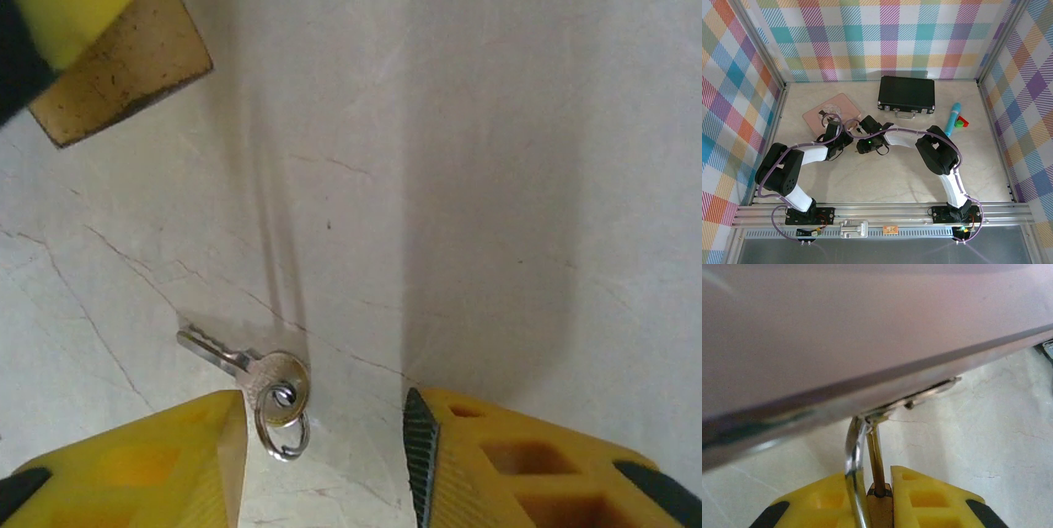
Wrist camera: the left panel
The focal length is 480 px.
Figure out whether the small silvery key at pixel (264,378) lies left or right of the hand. Left, judging by the image.
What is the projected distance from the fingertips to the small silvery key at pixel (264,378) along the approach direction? Around 1.3cm forward.
